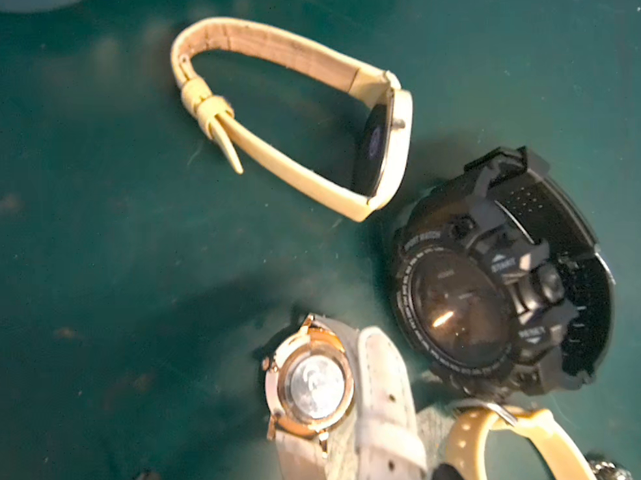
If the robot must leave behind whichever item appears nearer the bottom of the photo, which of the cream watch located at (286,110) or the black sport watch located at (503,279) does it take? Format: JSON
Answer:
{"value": "the cream watch"}
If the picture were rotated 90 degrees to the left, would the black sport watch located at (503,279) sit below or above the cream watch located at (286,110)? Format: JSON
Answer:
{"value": "above"}
